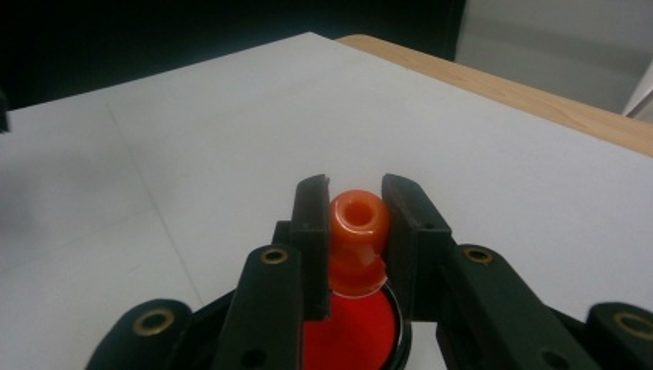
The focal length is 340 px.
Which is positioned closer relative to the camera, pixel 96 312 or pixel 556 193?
pixel 96 312

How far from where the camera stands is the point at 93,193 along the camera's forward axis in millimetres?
241

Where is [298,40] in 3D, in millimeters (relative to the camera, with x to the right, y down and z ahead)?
(-39, -202, 471)

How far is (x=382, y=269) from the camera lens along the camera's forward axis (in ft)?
0.312

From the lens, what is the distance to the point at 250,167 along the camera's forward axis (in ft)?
0.835

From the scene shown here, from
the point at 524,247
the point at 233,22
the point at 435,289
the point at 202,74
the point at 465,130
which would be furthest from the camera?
the point at 233,22

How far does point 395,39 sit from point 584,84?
823mm

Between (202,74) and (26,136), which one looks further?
(202,74)

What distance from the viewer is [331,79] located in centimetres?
36.9

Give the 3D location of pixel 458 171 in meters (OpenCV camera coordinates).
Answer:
(0.094, -0.009, 0.237)

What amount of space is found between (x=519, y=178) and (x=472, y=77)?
0.707ft

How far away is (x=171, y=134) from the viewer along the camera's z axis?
0.297m

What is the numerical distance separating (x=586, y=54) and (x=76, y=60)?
61.52 inches

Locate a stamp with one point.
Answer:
(358, 224)

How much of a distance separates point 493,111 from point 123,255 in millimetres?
309

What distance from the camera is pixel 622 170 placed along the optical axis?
0.230m

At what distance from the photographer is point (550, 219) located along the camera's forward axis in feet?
0.652

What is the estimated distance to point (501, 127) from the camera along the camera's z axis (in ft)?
0.920
